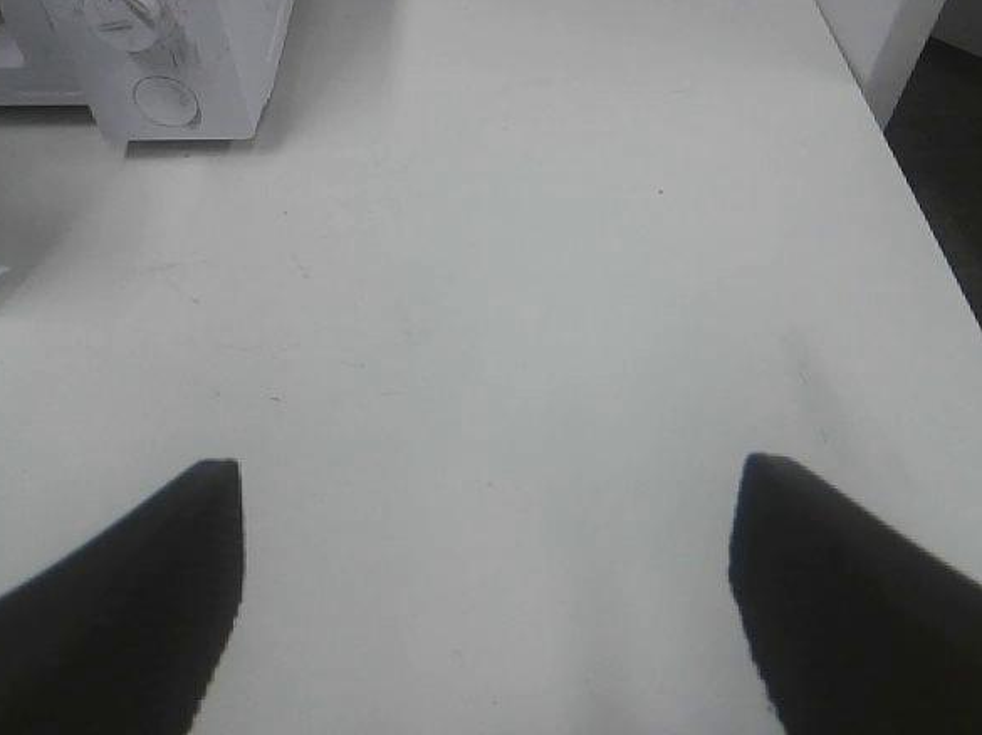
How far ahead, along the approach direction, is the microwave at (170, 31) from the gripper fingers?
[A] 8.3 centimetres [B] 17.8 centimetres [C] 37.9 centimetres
C
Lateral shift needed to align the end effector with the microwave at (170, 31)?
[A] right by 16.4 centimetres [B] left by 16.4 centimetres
B
